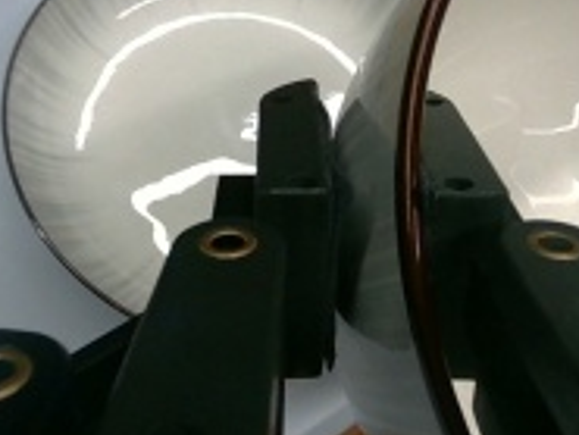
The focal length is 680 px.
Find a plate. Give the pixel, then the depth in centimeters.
(158, 67), 27.5 centimetres
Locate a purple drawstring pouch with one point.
Not found.
